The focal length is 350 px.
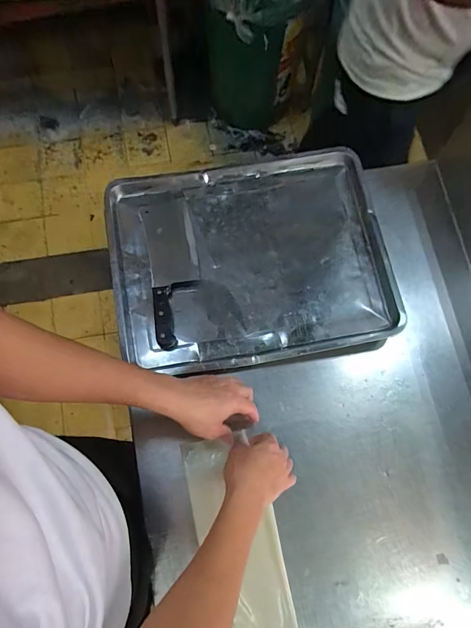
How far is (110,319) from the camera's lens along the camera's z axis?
155.9cm

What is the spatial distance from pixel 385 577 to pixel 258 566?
0.648 ft

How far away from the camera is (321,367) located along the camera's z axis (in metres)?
0.614

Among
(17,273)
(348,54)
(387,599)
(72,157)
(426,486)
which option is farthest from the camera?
(72,157)

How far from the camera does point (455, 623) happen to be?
44.4 cm

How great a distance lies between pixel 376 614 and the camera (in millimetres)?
439

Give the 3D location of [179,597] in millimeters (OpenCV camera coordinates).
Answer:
(-57, 290, 295)

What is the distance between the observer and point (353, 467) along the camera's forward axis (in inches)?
21.08

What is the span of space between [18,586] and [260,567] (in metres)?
0.389

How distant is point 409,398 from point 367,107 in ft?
2.697

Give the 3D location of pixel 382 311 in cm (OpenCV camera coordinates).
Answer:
(25.9, 1.2, 64.5)

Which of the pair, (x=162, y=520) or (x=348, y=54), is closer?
(x=162, y=520)

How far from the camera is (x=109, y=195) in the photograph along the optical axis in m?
0.729

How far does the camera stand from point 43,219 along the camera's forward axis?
172.8cm

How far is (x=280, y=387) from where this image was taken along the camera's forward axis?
23.28 inches

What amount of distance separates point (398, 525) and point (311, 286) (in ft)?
1.400

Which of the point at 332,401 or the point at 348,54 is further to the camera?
the point at 348,54

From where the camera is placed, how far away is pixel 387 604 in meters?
0.445

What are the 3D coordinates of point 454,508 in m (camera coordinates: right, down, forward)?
(0.360, 0.324, 0.518)

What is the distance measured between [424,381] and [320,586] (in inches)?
15.23

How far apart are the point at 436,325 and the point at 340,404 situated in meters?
0.251

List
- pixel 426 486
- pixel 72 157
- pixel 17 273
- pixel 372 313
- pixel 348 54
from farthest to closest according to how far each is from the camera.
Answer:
pixel 72 157
pixel 17 273
pixel 348 54
pixel 372 313
pixel 426 486

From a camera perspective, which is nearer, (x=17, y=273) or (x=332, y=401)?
(x=332, y=401)
